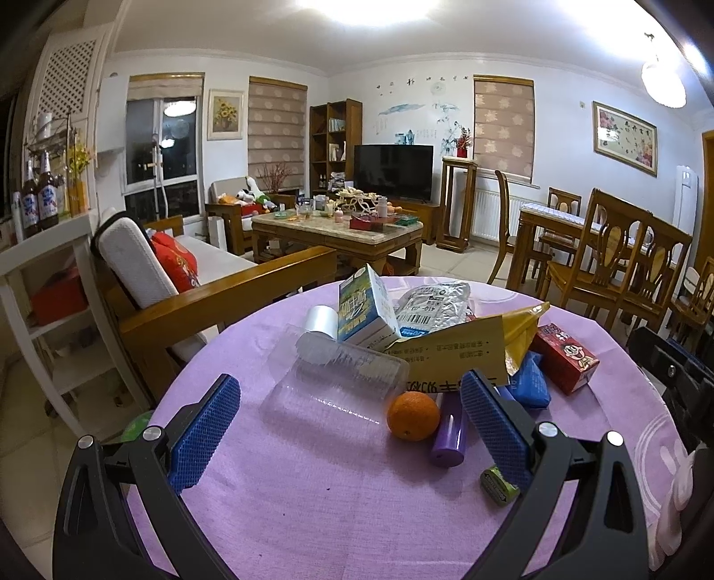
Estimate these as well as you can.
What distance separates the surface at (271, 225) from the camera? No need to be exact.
Approx. 233 cm.
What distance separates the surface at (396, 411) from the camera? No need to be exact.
Approx. 19 cm.
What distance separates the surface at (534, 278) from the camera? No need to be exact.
Approx. 246 cm.
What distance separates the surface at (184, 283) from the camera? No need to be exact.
Approx. 94 cm.
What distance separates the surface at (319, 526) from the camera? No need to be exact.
Approx. 13 cm.
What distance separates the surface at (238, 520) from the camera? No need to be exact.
Approx. 13 cm.
